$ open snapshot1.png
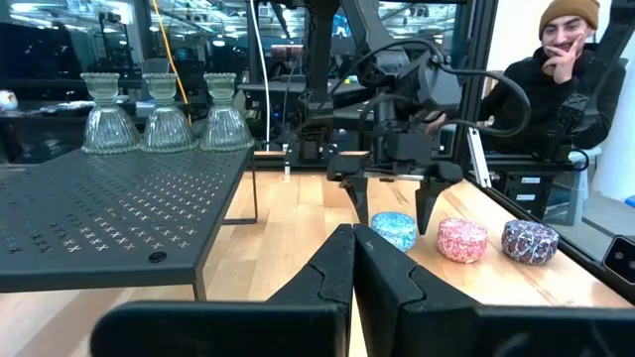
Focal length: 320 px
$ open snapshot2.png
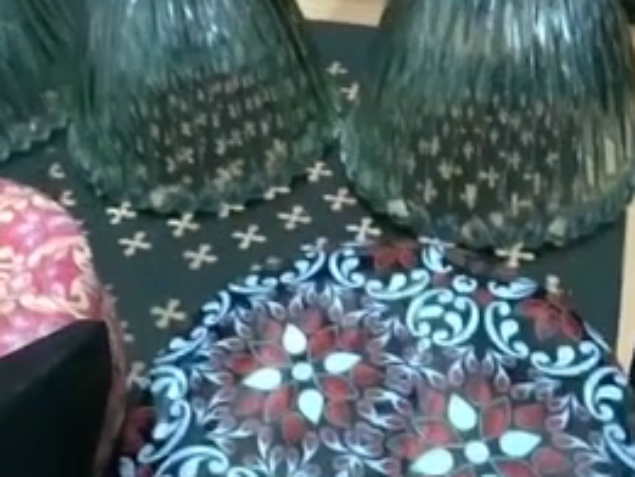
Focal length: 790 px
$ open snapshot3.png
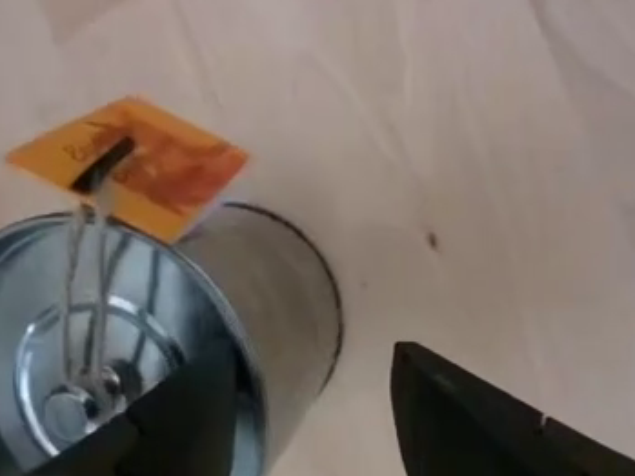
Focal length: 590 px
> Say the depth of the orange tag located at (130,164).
117 mm
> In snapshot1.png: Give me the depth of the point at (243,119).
421 mm
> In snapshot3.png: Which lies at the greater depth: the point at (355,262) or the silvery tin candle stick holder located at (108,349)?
the point at (355,262)
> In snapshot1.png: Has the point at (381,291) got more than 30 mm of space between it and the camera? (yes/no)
yes
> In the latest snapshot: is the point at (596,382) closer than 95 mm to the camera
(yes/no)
no
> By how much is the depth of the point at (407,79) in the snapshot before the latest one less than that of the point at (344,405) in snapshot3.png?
35 mm
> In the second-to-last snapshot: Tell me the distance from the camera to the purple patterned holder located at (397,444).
93 mm
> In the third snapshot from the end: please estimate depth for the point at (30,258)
181 mm
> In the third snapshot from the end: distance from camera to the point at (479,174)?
691 mm
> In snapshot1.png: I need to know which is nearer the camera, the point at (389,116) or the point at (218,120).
the point at (218,120)
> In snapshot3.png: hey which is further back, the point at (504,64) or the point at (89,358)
the point at (504,64)
